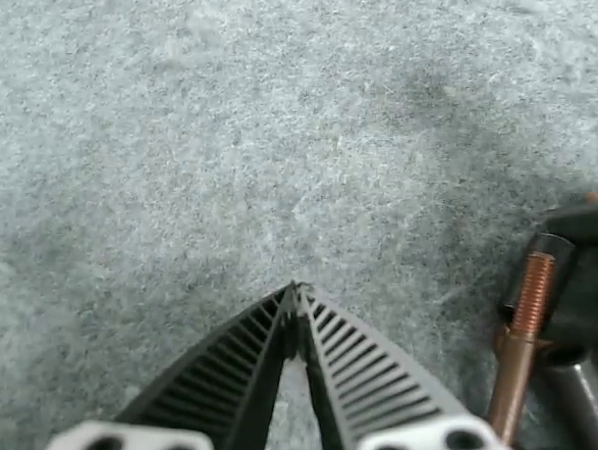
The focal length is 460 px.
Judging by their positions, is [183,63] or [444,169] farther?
[183,63]

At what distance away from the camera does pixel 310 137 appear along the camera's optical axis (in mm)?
217

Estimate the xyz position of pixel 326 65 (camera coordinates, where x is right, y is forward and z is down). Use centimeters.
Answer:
(1.4, 23.6, -8.1)

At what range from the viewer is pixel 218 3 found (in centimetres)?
26.3

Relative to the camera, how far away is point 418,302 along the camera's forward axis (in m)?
0.180

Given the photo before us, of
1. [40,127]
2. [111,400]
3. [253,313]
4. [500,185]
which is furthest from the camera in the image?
[40,127]

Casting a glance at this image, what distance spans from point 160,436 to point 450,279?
0.451 feet

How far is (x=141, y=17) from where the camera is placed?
10.36 inches

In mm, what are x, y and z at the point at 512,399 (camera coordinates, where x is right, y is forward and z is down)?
(66, 139, 53)

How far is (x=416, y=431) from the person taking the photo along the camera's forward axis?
0.074 m

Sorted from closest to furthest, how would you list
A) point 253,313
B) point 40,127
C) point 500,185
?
1. point 253,313
2. point 500,185
3. point 40,127

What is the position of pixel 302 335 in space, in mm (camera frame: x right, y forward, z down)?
(1, 116, 28)

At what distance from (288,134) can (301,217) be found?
0.148 feet

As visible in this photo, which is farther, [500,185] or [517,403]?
[500,185]

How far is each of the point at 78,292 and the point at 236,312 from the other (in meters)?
0.068

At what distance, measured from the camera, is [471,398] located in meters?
0.164

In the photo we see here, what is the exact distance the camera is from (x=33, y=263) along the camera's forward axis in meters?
0.201

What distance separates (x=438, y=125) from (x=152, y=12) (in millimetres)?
172

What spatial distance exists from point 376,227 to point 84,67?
17.9cm

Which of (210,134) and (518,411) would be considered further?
(210,134)

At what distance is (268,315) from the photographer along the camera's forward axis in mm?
119

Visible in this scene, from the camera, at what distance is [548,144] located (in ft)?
0.675

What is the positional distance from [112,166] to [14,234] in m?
0.051
